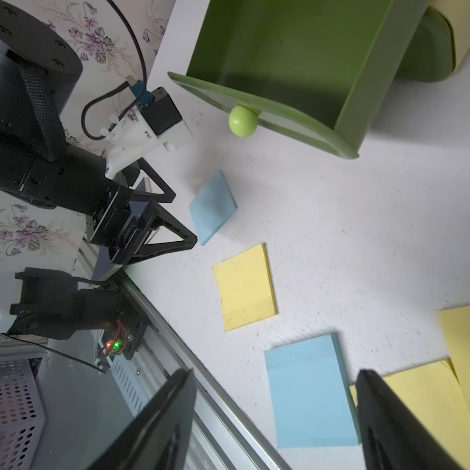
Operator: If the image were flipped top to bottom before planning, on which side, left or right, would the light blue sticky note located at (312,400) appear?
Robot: Right
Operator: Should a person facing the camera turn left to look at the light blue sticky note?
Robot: Yes
